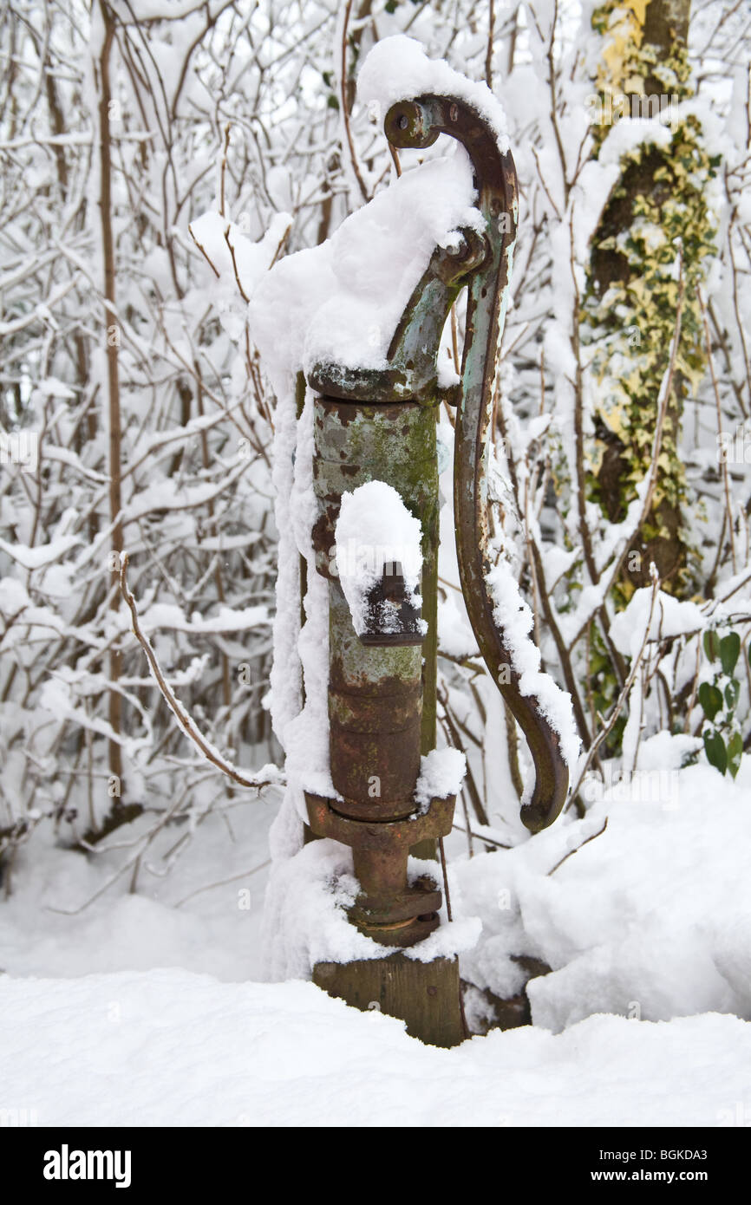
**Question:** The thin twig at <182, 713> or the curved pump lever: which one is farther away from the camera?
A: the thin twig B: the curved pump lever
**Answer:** A

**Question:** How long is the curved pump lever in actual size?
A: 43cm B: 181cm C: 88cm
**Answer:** C

